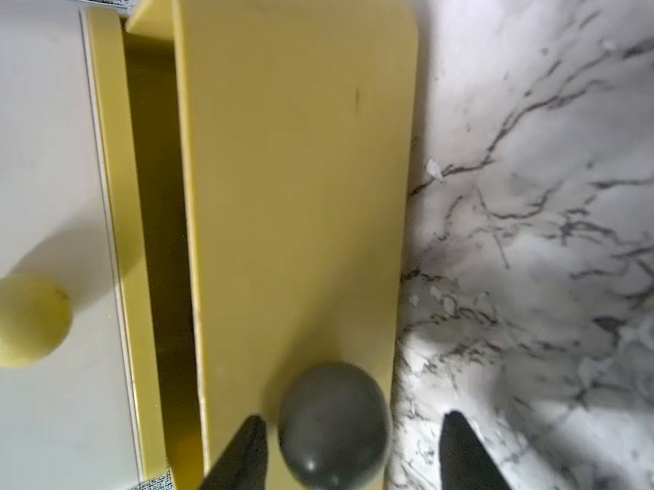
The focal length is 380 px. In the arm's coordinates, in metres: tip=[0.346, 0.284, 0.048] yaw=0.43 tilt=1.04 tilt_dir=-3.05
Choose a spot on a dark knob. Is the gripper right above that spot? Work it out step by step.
Dark knob: at (334, 429)
Going straight down, the gripper lands at: (346, 442)
Error right in the picture ≈ 0.007 m (measured parallel to the ground, though from here the point appears left of the landing spot)
Error up in the picture ≈ 0.011 m
Picture right, in the arm's axes = (cos(yaw), sin(yaw)) = (cos(0.43), sin(0.43)) = (0.909, 0.417)
Picture up, in the arm's axes = (-sin(yaw), cos(yaw)) = (-0.417, 0.909)
Move = error right × picture right + error up × picture up = 0.007 × (0.909, 0.417) + 0.011 × (-0.417, 0.909) = (0.002, 0.013) m
Target = tip + move = (0.346, 0.284) + (0.002, 0.013) = (0.348, 0.297) m
Length of the move = √(0.002² + 0.013²) = 0.013 m
Lined up (within 0.02 m)? 0.013 < 0.02, so yes
